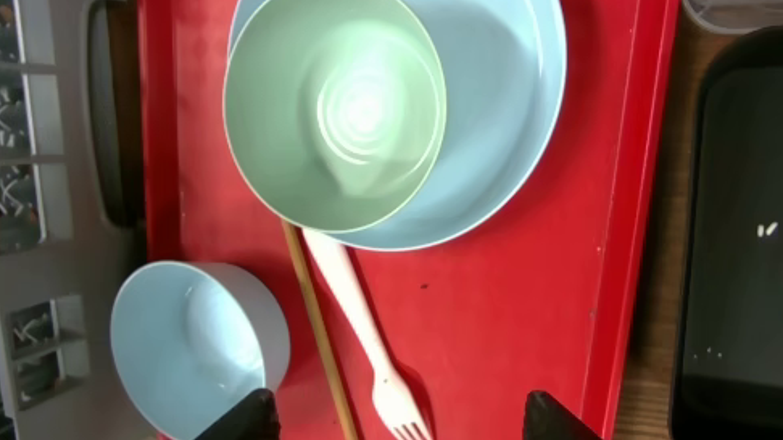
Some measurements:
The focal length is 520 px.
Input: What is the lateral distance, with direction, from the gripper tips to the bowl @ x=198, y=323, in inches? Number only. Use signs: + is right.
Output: -5.5
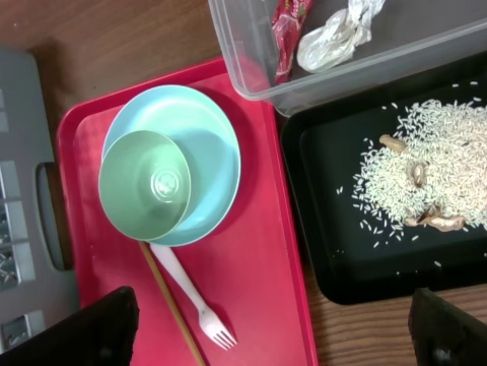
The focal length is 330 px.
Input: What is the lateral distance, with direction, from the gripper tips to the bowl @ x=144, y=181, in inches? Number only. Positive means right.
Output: -6.3
